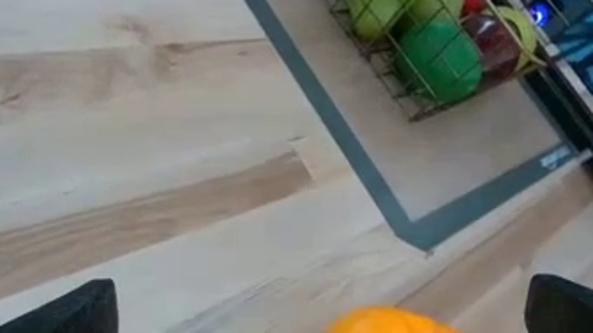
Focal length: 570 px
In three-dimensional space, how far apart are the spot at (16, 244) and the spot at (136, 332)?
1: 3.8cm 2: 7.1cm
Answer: 2: 7.1cm
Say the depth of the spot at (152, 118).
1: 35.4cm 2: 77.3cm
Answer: 1: 35.4cm
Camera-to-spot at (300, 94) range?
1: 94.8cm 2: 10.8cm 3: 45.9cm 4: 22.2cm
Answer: 3: 45.9cm
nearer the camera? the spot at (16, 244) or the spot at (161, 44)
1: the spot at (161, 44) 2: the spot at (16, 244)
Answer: 2: the spot at (16, 244)
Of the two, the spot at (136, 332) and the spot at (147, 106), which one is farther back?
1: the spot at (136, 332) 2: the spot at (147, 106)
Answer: 2: the spot at (147, 106)
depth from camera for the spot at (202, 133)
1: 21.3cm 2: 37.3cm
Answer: 2: 37.3cm
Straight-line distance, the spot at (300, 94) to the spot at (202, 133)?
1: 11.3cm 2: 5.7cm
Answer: 1: 11.3cm
